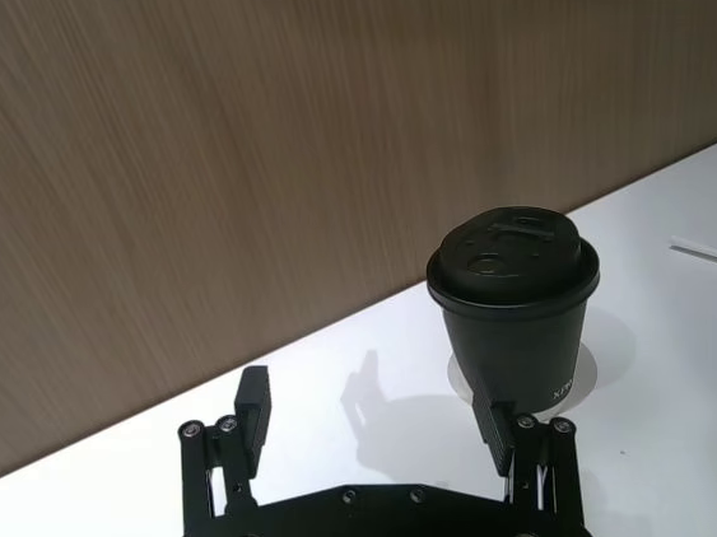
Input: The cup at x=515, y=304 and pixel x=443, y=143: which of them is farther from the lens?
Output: pixel x=443, y=143
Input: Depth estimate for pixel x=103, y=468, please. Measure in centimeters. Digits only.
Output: 34.2
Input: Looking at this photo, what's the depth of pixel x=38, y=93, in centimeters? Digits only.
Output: 28.5
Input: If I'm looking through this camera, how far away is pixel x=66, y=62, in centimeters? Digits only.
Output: 28.6
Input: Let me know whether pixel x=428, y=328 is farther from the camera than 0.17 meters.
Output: Yep
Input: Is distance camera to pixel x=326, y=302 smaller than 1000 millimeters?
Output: Yep
